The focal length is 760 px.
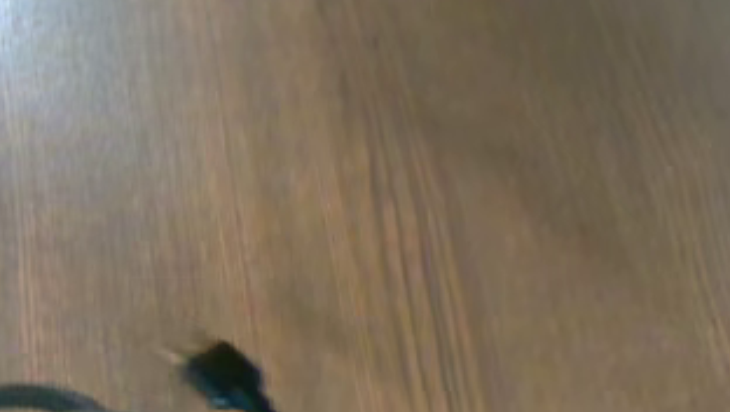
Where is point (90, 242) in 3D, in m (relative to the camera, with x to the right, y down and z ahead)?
(-0.134, 0.018, 0.409)

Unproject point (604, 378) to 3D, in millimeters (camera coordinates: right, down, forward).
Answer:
(129, 93, 394)

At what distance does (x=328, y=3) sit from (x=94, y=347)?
0.227 meters

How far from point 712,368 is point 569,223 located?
11.4 cm

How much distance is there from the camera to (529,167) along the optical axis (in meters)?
0.432

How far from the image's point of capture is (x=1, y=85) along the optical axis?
0.435m

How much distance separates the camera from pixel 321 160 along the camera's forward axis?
1.406 ft

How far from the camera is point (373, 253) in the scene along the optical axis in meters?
0.412

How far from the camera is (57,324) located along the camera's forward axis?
0.395 m

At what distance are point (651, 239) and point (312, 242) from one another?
0.192m

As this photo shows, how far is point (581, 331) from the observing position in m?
0.402

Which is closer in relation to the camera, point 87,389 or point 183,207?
point 87,389

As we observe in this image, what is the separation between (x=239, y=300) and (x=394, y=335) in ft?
0.262

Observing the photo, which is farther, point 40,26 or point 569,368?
point 40,26

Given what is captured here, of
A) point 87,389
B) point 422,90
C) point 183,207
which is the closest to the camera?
point 87,389

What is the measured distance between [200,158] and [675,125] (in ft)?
0.914

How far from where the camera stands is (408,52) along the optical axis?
453 mm

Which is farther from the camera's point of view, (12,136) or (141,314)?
(12,136)

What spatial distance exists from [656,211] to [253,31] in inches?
10.06

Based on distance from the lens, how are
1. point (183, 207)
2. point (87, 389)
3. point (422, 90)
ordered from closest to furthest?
point (87, 389), point (183, 207), point (422, 90)

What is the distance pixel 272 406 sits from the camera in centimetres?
38.5

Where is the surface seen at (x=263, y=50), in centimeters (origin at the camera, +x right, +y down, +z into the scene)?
(-5.5, -8.8, 44.9)

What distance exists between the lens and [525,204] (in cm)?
42.5
